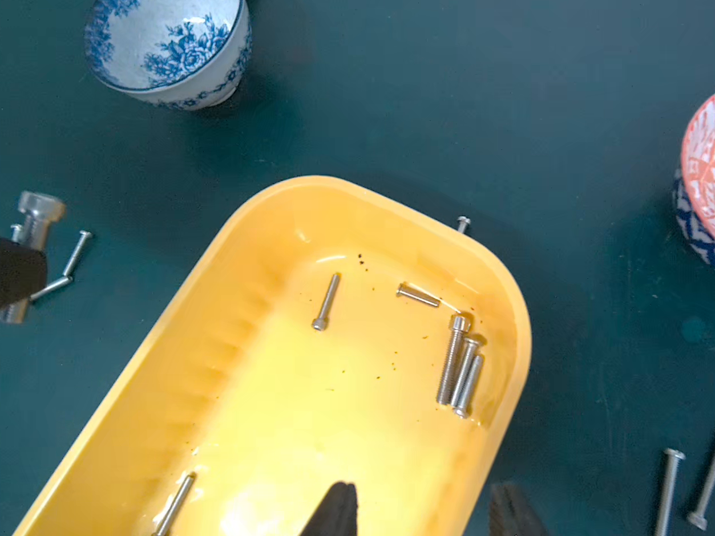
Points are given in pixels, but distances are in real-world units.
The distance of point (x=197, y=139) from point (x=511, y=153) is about 25cm.
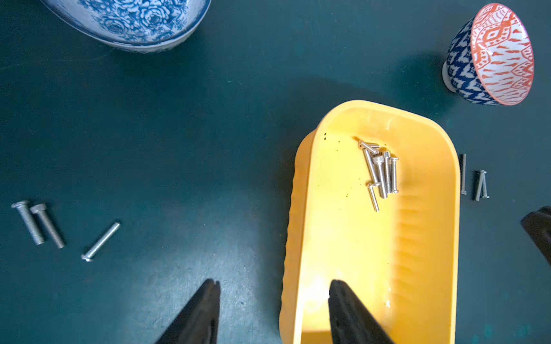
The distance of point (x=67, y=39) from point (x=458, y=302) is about 50cm.
